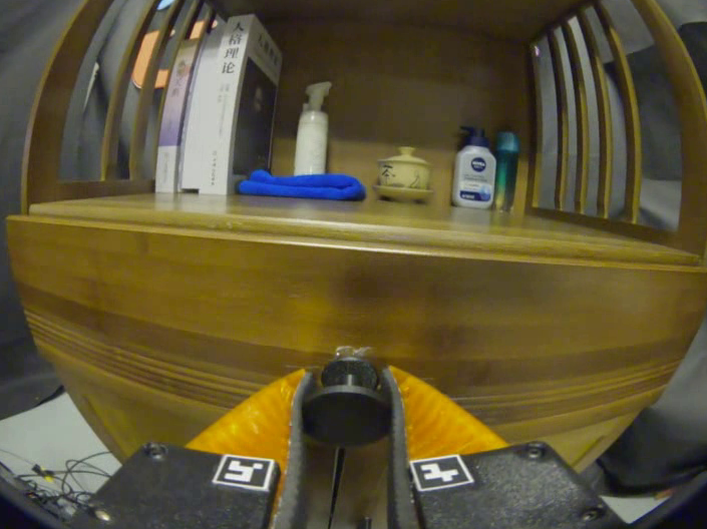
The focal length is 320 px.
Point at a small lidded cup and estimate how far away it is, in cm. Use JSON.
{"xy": [404, 171], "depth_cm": 39.8}
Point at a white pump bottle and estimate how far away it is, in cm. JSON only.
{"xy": [312, 131], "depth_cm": 41.9}
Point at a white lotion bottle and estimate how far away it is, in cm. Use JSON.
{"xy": [474, 171], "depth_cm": 43.3}
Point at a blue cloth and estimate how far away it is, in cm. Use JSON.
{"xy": [302, 185], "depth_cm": 34.6}
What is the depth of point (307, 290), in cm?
14.5
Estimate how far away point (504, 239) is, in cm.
15.0
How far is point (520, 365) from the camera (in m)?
0.148
